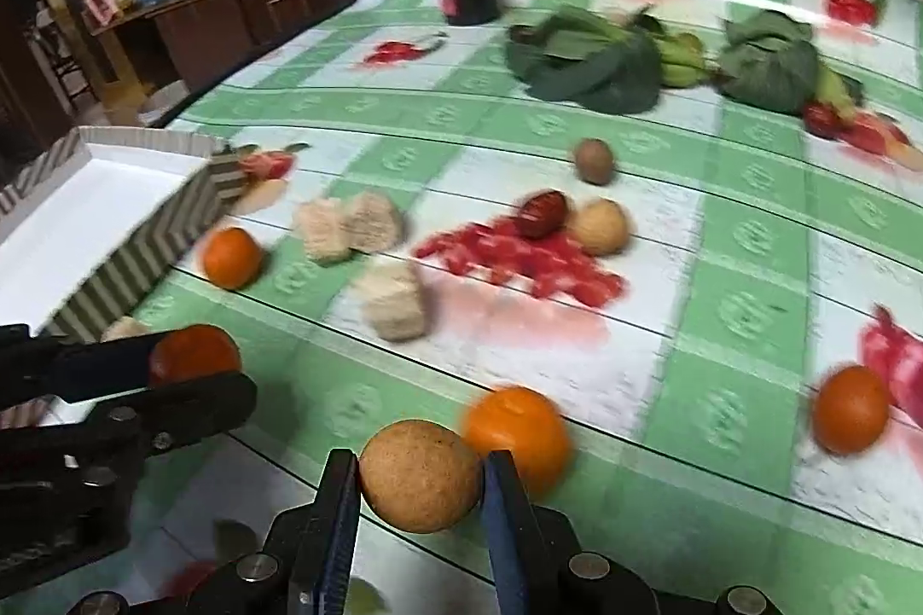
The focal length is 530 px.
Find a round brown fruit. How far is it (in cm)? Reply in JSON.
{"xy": [420, 492], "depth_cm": 10.3}
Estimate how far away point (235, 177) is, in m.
0.295
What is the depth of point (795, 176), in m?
0.217
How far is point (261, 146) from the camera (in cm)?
34.5
